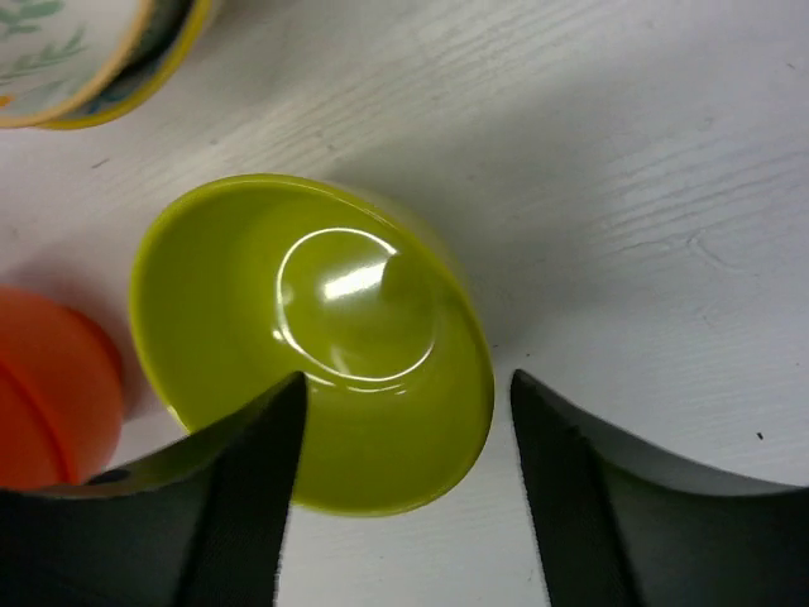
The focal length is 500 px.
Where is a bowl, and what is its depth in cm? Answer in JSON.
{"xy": [268, 277], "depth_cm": 17.8}
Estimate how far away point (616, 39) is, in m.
0.135
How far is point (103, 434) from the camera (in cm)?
19.0
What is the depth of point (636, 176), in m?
0.148
